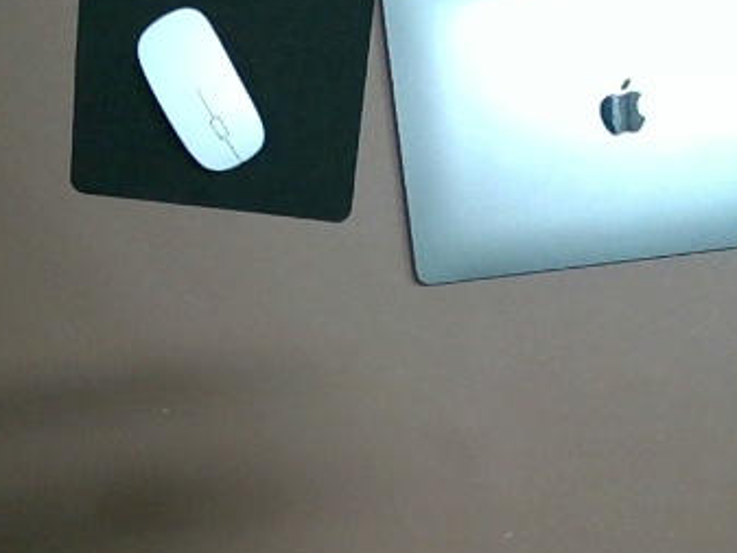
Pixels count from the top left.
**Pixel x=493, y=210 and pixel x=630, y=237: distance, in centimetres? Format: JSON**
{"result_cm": 9.8}

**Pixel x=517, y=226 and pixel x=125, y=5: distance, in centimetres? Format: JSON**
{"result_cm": 31.4}

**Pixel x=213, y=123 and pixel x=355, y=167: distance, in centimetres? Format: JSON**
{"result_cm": 10.3}

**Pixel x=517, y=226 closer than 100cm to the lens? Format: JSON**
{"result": true}

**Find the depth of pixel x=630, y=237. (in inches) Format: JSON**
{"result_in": 23.7}

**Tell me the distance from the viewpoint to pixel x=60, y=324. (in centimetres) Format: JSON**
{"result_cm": 62.9}

